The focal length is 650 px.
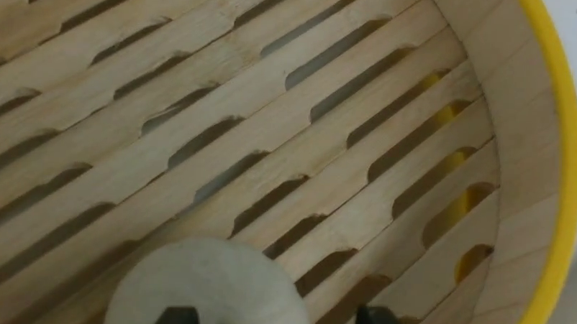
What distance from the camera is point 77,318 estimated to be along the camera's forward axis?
17.8 cm

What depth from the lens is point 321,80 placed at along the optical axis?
0.744 feet

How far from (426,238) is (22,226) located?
0.128 meters

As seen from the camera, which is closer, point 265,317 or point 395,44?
point 265,317

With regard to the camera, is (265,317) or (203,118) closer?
(265,317)

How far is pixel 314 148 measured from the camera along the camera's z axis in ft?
0.711

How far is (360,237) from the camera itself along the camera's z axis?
21.0cm

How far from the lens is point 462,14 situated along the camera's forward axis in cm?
23.2

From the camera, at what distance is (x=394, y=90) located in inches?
9.12

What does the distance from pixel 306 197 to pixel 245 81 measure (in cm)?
4.5

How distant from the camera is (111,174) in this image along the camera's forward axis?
19.9 cm

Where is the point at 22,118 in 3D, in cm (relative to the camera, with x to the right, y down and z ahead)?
(-8.2, -1.3, 19.8)

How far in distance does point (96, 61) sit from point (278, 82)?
61mm

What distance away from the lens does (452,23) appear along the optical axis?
0.238 metres

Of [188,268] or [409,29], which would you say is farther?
[409,29]

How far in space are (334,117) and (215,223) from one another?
56mm

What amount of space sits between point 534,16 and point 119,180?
141 mm

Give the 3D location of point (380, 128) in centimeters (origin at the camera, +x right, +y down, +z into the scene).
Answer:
(3.2, -1.2, 22.6)

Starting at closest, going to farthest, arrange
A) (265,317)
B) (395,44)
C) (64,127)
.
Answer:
(265,317) < (64,127) < (395,44)

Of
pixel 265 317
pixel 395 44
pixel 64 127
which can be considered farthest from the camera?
pixel 395 44

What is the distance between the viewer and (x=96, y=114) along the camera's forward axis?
0.205 meters

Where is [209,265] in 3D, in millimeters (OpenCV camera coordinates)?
(-20, 27, 165)

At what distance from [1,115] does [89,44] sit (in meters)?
0.037
